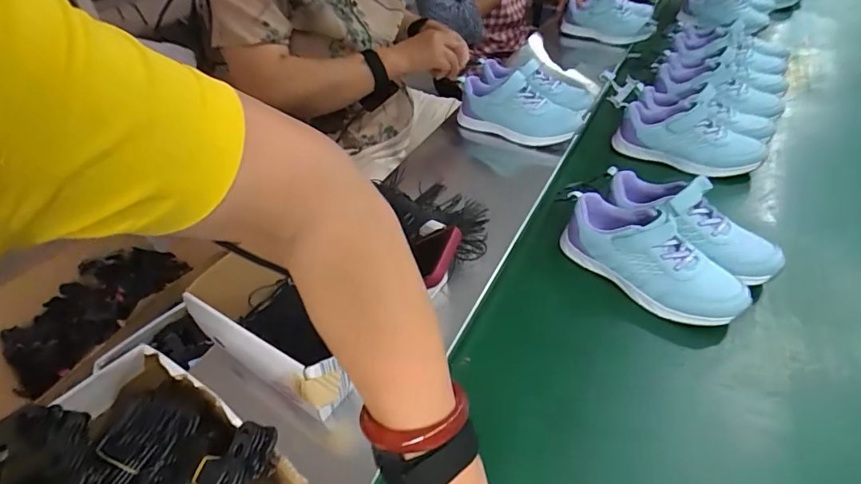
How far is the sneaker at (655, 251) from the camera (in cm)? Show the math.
Edges: (576, 196), (746, 309)
Real size parallel to the image plane ≈ 24.3 cm
Apparent size = sqrt((746 - 576)^2 + (309 - 196)^2) = 204 px
Focal length ≈ 460 px
Depth = focal length * real size / apparent size = 460 * 24.3 / 204 = 54.8 cm
